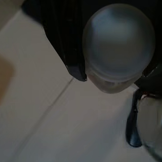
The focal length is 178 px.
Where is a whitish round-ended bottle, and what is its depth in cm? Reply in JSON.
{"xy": [117, 40], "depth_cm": 8.0}
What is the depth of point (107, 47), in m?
0.082
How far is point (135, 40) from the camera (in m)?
0.080
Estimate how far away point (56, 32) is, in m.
0.071
